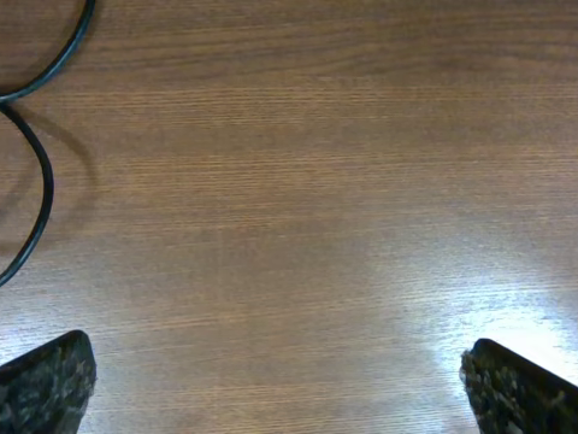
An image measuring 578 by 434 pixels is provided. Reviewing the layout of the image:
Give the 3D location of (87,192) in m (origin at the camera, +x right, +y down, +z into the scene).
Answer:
(-0.138, -0.017, 0.267)

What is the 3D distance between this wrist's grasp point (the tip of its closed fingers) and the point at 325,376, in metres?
0.225

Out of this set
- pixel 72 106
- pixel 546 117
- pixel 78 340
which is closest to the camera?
pixel 78 340

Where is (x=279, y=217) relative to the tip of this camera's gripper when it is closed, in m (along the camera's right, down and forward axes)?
(-0.005, -0.033, 0.186)

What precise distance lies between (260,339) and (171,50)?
0.213m

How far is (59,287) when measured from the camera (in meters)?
0.274

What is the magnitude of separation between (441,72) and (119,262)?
0.264 m

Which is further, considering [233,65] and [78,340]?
[233,65]

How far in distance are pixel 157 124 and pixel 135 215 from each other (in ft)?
0.210

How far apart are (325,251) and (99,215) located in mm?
161

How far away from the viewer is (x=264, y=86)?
10.55 inches

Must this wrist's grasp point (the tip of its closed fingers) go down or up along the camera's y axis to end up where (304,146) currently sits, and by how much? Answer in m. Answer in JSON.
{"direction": "up", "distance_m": 0.083}

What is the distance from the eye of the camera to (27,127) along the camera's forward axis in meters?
0.252

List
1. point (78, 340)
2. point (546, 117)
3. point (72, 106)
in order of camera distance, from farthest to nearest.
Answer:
point (546, 117) → point (72, 106) → point (78, 340)

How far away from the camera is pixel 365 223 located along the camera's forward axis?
28.7 cm

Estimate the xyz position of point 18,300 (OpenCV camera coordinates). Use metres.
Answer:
(-0.190, 0.059, 0.273)

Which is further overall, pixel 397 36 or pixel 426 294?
pixel 426 294

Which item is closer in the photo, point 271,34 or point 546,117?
point 271,34

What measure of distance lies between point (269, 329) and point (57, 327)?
152 mm

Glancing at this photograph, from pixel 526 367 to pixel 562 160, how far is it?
0.912 ft

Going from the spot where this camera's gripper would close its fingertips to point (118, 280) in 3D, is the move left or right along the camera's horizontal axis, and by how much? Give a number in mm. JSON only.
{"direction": "left", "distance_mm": 120}

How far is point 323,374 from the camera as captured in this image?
0.299 m

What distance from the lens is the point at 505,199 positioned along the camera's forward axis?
0.963 ft

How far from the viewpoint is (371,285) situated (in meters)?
0.293

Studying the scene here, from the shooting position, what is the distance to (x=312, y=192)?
0.280 meters

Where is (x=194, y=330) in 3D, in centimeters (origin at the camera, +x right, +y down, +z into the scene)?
(-6.9, 8.3, 28.6)

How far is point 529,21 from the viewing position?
27.8 cm
